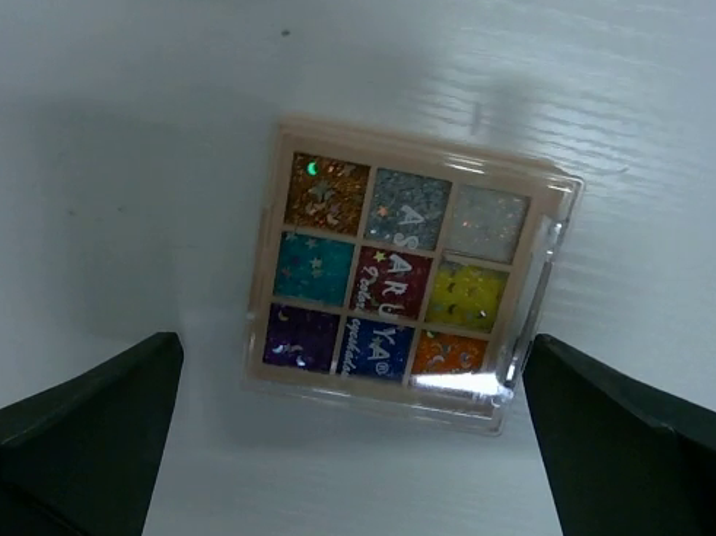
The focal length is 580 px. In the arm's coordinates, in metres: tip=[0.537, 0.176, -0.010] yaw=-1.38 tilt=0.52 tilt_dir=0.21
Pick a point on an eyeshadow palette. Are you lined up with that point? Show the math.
Eyeshadow palette: pixel (406, 248)
Where the gripper would land: (349, 339)
Offset right in the image ≈ 0.014 m
Offset up in the image ≈ 0.025 m
Image right, in the arm's axes = (cos(yaw), sin(yaw)) = (cos(-1.38), sin(-1.38)) = (0.190, -0.982)
Image up, in the arm's axes = (-sin(yaw), cos(yaw)) = (0.982, 0.190)
Move = offset right × image right + offset up × image up = 0.014 × (0.190, -0.982) + 0.025 × (0.982, 0.190) = (0.027, -0.009) m
New position = tip + move = (0.537, 0.176) + (0.027, -0.009) = (0.564, 0.167) m
Length of the move = √(0.027² + (-0.009)²) = 0.028 m
Lined up (within 0.02 m)? 0.028 ≥ 0.02, so no
